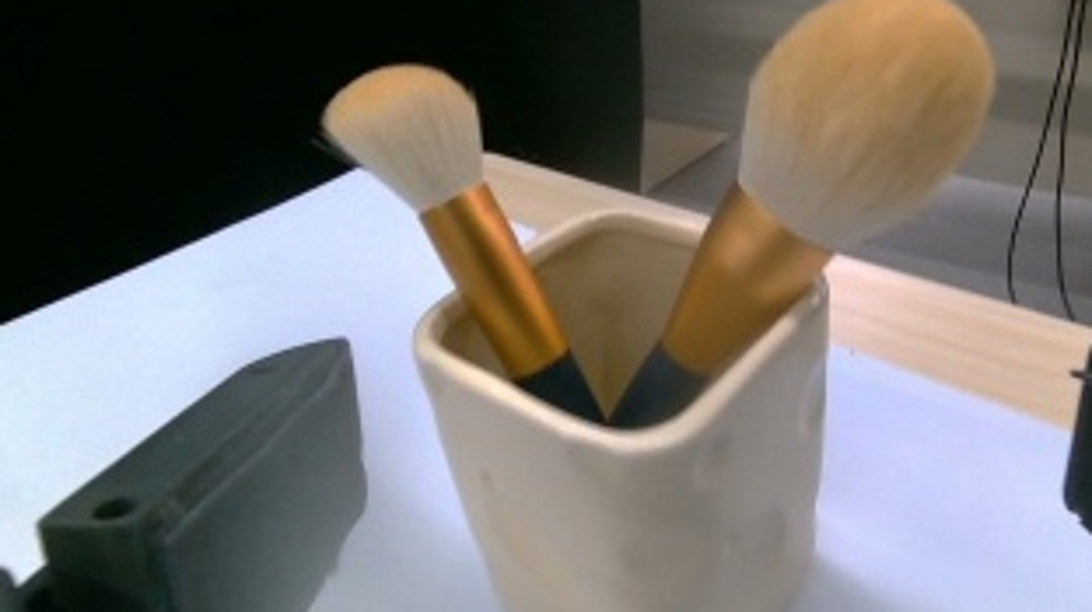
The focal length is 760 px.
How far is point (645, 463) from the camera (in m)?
0.146
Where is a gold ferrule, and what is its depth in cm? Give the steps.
Location: (470, 232)
Edge pixels: (452, 200), (543, 366)
Size in pixels = sqrt((543 - 452)**2 + (366 - 200)**2) = 189 px
Actual size ~ 4.5 cm
Depth = focal length * actual size / size in pixels = 760 * 4.5 / 189 = 18.1 cm
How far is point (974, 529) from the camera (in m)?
0.249
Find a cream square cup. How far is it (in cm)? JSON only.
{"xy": [645, 526], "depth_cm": 15.6}
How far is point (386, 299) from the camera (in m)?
0.401
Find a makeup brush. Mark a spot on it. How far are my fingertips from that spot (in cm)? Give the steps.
Where the fingertips would meet: at (707, 360), depth ~ 11.2 cm
Makeup brush: at (873, 82), depth ~ 14.2 cm
Forward = object depth - fingertip depth = 14.2 - 11.2 = 3.0 cm
Right of the fingertips ~ 3.3 cm
Down from the fingertips ~ -5.0 cm
Distance = sqrt(forward**2 + right**2 + down**2) = sqrt(3.0**2 + 3.3**2 + (-5.0)**2) = 6.7 cm
